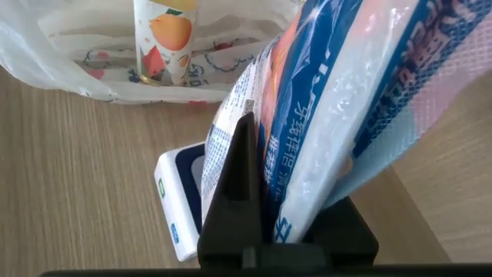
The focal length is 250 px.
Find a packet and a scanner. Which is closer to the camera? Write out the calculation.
Packet: at (338, 115), depth ≈ 5.7 cm
Scanner: at (181, 196), depth ≈ 22.3 cm
Depths: 5.7 < 22.3
Closer: packet
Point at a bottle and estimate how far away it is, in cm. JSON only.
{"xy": [166, 38], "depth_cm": 26.1}
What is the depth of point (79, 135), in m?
0.269
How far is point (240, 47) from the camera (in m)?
0.406
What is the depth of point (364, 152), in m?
0.064
